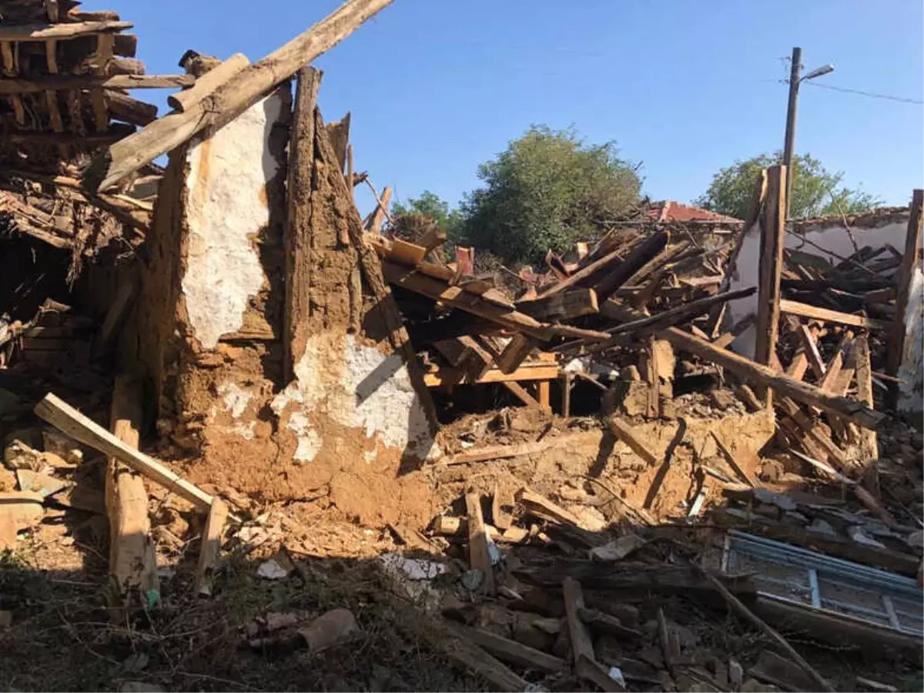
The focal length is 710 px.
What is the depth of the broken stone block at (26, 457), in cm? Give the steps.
Edge pixels: (3, 455), (43, 455)
Actual size ≈ 31.2 cm
Size in pixels = 43 − 3 = 40 px
Distance = focal length × actual size / size in pixels = 710 × 31.2 / 40 = 553.8 cm
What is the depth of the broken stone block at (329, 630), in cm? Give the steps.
Edge pixels: (304, 642), (355, 617)
Actual size ≈ 33.1 cm
Size in pixels = √((355 − 304)² + (642 − 617)²) = 57 px
Distance = focal length × actual size / size in pixels = 710 × 33.1 / 57 = 412.3 cm
